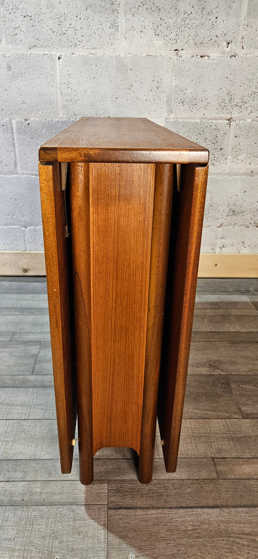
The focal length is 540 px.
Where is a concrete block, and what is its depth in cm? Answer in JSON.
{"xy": [115, 85], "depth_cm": 214.5}
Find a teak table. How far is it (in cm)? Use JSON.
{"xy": [119, 283], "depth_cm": 113.7}
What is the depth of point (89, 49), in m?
2.088
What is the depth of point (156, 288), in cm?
114.0
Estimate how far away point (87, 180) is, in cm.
104.2
